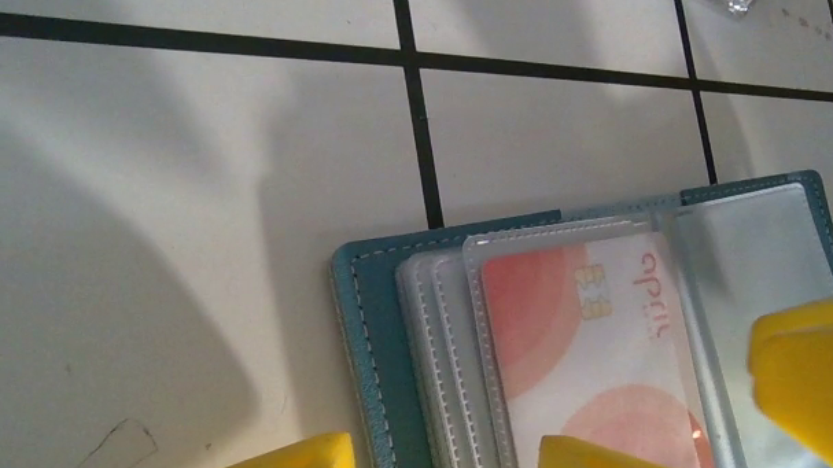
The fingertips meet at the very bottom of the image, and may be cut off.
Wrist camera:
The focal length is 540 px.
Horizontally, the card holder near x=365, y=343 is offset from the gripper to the left.
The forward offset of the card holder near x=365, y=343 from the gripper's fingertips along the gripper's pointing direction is 0.015 m.
